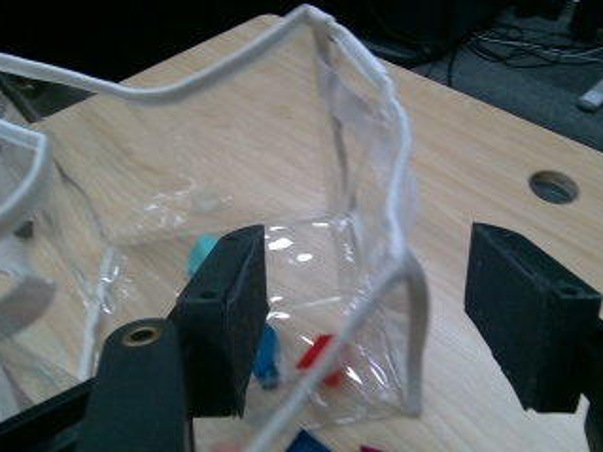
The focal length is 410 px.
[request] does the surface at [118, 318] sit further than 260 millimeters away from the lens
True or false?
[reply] True.
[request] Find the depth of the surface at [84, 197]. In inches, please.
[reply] 18.1 inches.
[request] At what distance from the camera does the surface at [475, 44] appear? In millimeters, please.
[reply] 1796 millimeters.
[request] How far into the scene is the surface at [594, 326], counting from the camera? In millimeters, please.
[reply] 65 millimeters.
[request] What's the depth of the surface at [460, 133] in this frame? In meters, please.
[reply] 0.470 meters.
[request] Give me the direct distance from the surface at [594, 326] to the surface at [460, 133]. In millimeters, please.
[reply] 445 millimeters.
